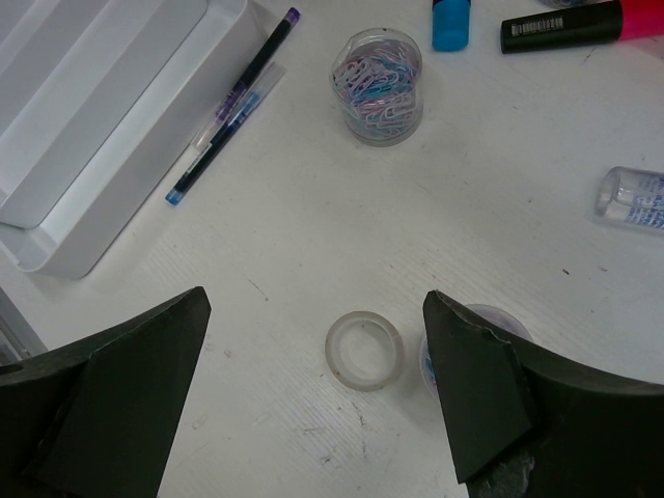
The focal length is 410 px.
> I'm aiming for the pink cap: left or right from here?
Right.
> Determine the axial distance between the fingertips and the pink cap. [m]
0.204 meters.
